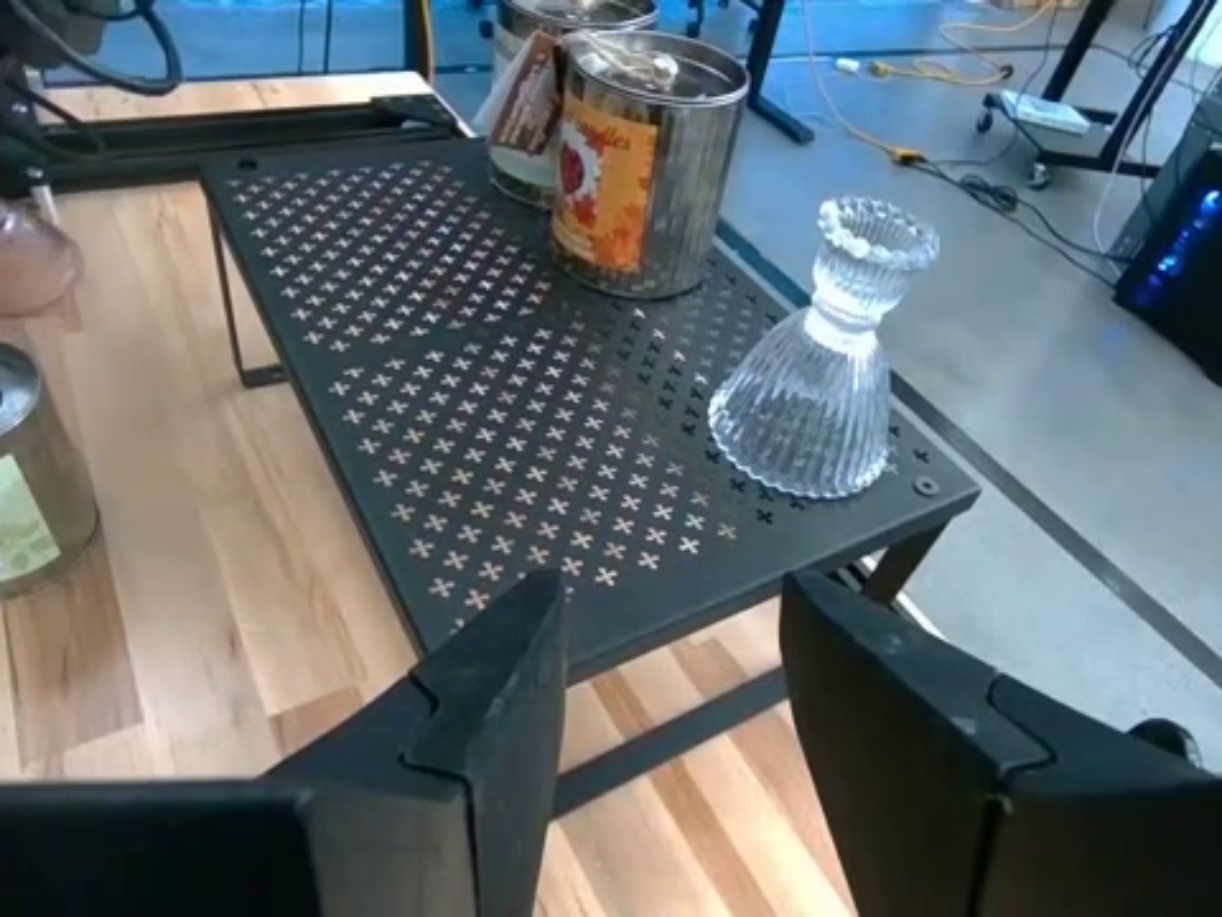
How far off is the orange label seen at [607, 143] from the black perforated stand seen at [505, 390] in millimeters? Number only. 106
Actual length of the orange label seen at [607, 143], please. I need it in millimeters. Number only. 61
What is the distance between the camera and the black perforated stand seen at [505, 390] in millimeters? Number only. 309
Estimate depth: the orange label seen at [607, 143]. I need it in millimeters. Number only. 323
